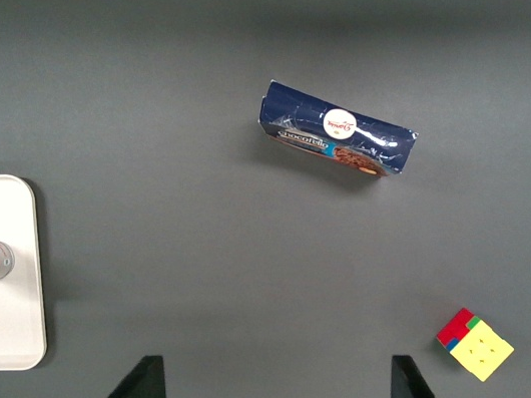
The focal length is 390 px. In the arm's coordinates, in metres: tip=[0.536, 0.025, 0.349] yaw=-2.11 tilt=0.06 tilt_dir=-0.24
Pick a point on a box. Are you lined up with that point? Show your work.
Box: pixel (304, 121)
Going straight down, the gripper lands at: (297, 250)
Error right in the image ≈ 0.013 m
Error up in the image ≈ 0.143 m
Image right, in the arm's axes = (cos(yaw), sin(yaw)) = (cos(-2.11), sin(-2.11)) = (-0.513, -0.858)
Image up, in the arm's axes = (-sin(yaw), cos(yaw)) = (0.858, -0.513)
Move = error right × image right + error up × image up = 0.013 × (-0.513, -0.858) + 0.143 × (0.858, -0.513) = (0.116, -0.085) m
New position = tip + move = (0.536, 0.025) + (0.116, -0.085) = (0.652, -0.060) m
Distance to move = √(0.116² + (-0.085)²) = 0.144 m
Lined up (within 0.02 m)? 0.144 ≥ 0.02, so no
